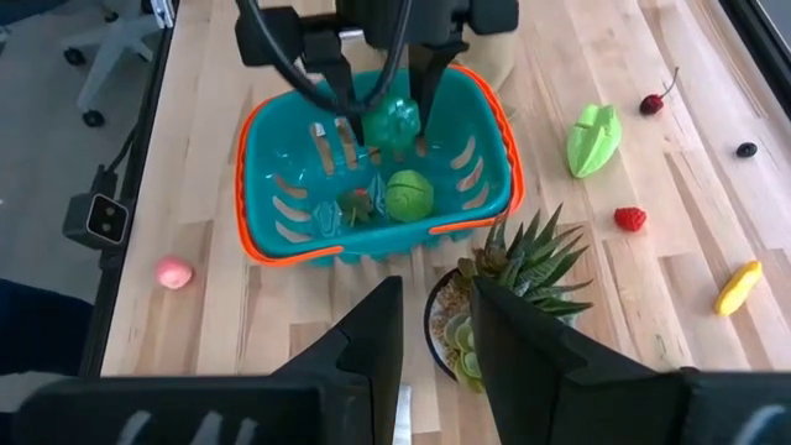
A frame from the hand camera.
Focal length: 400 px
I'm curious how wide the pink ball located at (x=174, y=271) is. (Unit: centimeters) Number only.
3.2

